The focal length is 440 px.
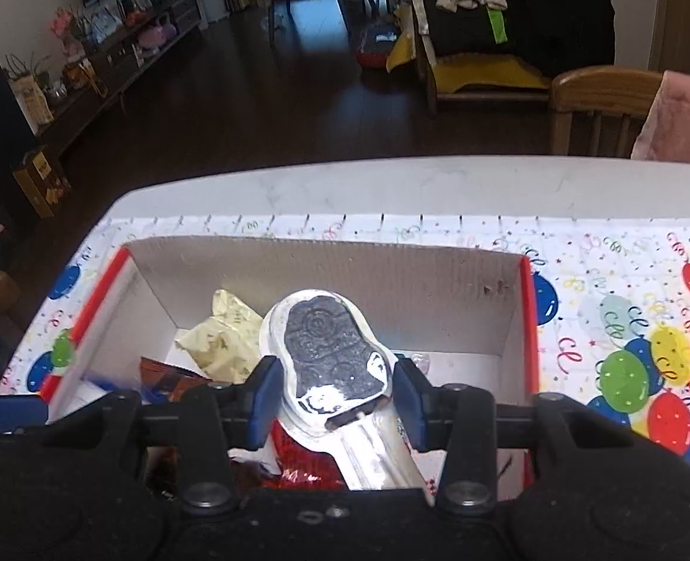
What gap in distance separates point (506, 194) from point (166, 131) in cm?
229.6

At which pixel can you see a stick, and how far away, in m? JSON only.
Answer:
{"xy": [330, 359], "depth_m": 0.153}

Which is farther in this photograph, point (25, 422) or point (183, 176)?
point (183, 176)

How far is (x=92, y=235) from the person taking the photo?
494 mm

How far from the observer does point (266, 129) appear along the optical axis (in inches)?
81.25

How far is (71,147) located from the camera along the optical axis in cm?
236.7

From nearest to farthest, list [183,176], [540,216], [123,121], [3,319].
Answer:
1. [540,216]
2. [3,319]
3. [183,176]
4. [123,121]

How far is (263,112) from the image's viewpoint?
2.206m

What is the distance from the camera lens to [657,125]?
569mm

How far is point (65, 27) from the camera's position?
87.48 inches

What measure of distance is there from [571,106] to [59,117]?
2.538 meters

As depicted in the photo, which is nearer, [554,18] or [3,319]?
[3,319]

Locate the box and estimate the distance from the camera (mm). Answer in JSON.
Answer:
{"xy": [349, 269], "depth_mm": 278}

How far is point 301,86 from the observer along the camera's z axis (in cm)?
234.8

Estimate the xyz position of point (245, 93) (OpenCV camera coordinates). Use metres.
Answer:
(-0.591, -1.106, 2.415)

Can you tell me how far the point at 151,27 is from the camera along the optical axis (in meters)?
2.910

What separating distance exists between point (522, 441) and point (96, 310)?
0.908 feet

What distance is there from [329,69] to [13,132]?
73.07 inches

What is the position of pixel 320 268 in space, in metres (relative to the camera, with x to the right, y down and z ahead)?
(-0.016, -0.008, 0.282)
